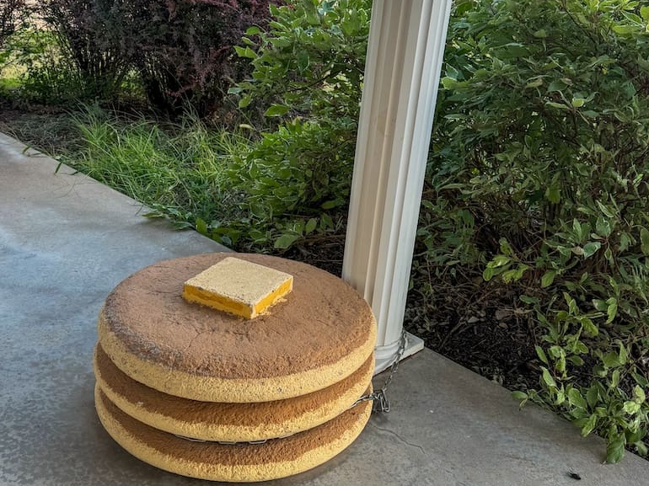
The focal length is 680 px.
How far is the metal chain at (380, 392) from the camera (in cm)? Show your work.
Edges: (404, 331), (354, 407)
Physical span ≈ 32.2 cm
Apparent span = √((404 - 354)² + (407 - 331)²) = 91 px
Distance = focal length × physical span / apparent span = 680 × 32.2 / 91 = 240.6 cm
